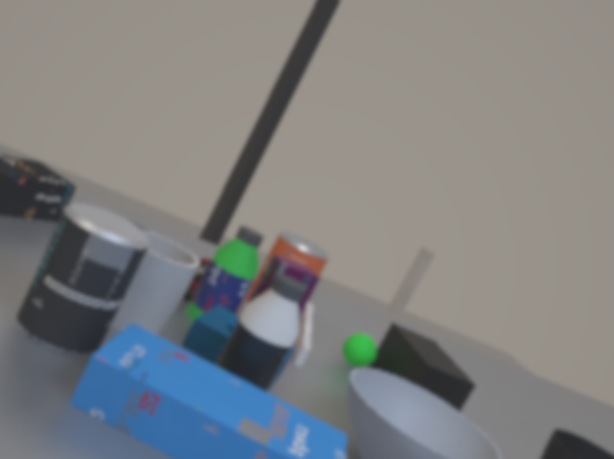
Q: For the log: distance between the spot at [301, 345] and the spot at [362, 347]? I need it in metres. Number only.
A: 0.100
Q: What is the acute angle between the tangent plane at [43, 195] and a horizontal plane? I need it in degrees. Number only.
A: 89
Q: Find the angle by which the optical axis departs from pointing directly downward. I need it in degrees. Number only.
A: 82
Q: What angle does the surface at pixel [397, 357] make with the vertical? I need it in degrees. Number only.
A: 0
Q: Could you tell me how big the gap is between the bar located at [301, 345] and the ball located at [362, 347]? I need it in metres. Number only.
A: 0.049
